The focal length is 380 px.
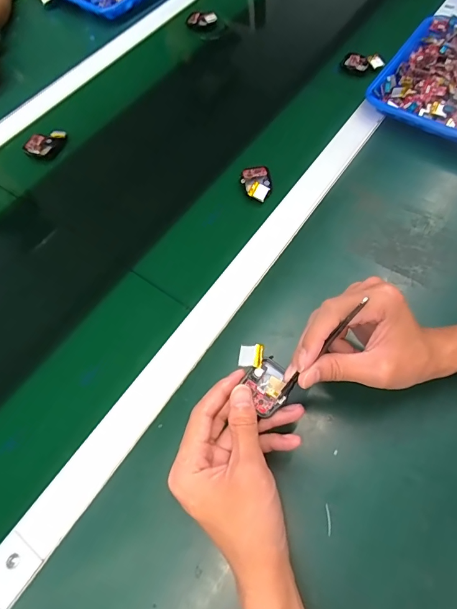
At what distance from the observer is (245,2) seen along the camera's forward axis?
1932 millimetres

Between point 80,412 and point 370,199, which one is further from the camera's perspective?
point 370,199

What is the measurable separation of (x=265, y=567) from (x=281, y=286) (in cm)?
25.1

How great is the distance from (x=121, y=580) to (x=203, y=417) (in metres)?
0.15

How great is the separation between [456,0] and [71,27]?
0.69 metres

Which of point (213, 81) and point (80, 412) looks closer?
point (80, 412)

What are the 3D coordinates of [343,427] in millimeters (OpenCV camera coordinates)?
(107, 113, 350)

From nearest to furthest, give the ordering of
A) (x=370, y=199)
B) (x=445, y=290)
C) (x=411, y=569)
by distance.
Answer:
(x=411, y=569), (x=445, y=290), (x=370, y=199)

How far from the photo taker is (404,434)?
341mm

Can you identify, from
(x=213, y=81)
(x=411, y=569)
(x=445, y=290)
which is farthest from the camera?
(x=213, y=81)

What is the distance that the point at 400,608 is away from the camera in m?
0.30

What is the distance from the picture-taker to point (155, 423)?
377mm

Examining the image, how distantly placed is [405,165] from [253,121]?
110.6 centimetres

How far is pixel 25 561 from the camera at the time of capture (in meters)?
0.34

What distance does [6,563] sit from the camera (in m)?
0.34

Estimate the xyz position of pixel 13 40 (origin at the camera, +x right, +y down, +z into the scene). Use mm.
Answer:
(-389, -484, 713)

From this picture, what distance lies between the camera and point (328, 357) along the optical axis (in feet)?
0.96

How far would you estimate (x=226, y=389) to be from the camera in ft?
1.03

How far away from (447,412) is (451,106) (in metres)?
0.39

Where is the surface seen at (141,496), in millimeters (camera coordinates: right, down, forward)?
(-74, 169, 354)

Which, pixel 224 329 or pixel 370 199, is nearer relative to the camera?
pixel 224 329

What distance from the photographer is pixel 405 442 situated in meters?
0.34

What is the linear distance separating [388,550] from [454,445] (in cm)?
10.5
